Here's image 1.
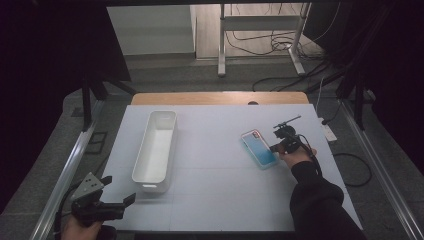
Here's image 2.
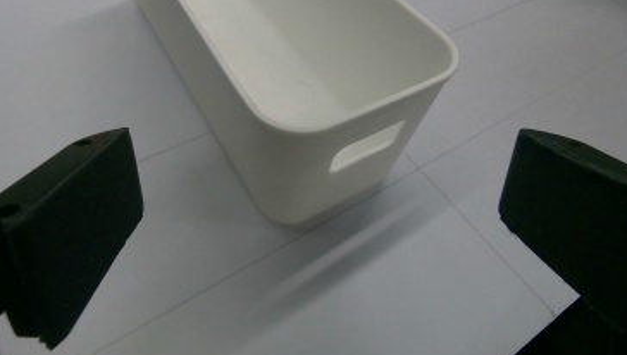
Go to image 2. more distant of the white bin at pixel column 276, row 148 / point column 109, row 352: point column 109, row 352
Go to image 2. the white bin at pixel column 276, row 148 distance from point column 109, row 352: 128mm
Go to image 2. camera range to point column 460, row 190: 240mm
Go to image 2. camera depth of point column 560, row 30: 345mm
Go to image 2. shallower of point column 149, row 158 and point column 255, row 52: point column 149, row 158
